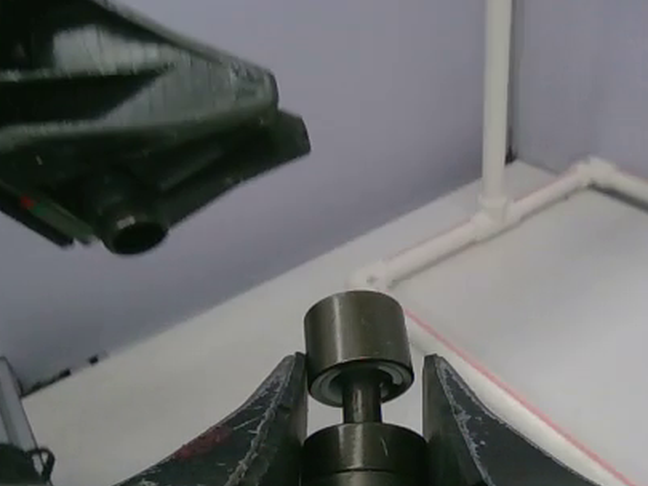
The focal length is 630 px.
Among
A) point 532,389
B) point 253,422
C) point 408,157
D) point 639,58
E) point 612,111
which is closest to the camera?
point 253,422

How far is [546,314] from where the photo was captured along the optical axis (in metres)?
0.619

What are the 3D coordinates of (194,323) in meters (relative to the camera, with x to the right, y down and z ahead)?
(-0.140, 0.090, 0.700)

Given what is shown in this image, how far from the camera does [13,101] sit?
192 millimetres

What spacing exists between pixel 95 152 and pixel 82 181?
0.054 ft

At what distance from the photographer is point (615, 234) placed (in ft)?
2.352

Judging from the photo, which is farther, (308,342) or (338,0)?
(338,0)

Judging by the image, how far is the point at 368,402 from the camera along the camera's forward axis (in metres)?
0.109

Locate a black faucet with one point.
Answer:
(362, 480)

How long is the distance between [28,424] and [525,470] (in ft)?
2.039

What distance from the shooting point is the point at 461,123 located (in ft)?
2.991

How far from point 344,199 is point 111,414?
1.337 feet

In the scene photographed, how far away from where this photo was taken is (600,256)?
0.686 m

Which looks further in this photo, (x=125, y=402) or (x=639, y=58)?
(x=639, y=58)

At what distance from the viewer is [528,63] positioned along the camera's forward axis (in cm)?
87.8

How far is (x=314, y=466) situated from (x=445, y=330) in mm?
555

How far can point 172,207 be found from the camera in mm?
216

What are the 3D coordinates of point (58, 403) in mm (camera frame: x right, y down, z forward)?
(-257, 157, 624)
